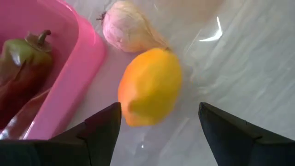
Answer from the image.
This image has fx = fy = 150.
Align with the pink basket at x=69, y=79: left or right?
Left
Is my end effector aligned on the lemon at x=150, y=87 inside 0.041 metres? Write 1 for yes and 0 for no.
1
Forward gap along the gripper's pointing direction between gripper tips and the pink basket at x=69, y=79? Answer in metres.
About 0.013 metres
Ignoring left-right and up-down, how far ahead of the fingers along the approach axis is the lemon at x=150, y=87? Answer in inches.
About 0.3 inches
